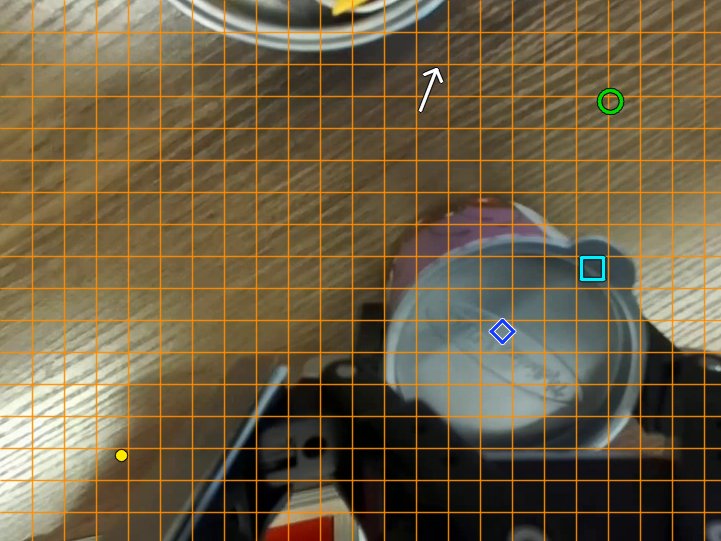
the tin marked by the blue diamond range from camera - 14 cm
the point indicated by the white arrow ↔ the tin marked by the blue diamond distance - 9 cm
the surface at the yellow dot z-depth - 23 cm
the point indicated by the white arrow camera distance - 17 cm
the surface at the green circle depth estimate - 18 cm
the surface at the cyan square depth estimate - 13 cm
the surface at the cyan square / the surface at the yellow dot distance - 19 cm
